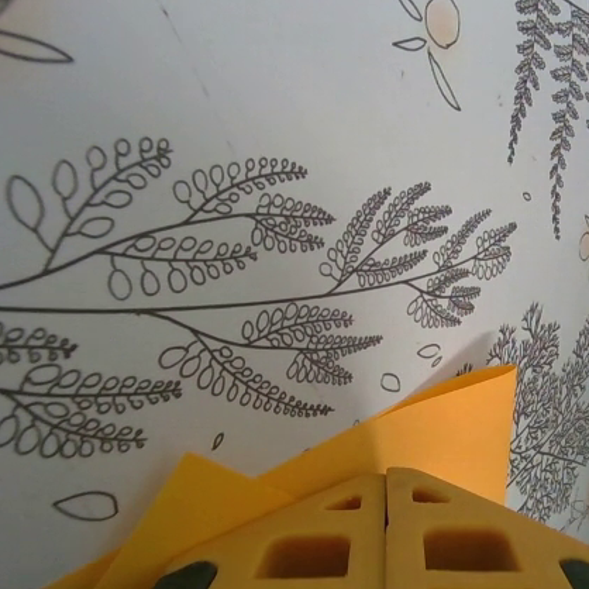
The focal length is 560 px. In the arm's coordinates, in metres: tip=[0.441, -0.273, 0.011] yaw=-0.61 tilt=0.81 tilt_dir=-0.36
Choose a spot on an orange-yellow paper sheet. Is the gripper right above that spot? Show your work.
Orange-yellow paper sheet: pixel (451, 430)
Where the gripper would land: (372, 492)
Gap right in the picture ≈ 0.020 m
Gap up in the picture ≈ 0.005 m
Picture right, in the arm's axes = (cos(yaw), sin(yaw)) = (cos(-0.61), sin(-0.61)) = (0.820, -0.573)
Picture up, in the arm's axes = (-sin(yaw), cos(yaw)) = (0.573, 0.820)
Move = gap right × picture right + gap up × picture up = 0.020 × (0.820, -0.573) + 0.005 × (0.573, 0.820) = (0.019, -0.007) m
New position = tip + move = (0.441, -0.273) + (0.019, -0.007) = (0.460, -0.280) m
Distance to move = √(0.019² + (-0.007)²) = 0.02025 m
Lined up (within 0.02 m)? 0.02025 ≥ 0.02, so no
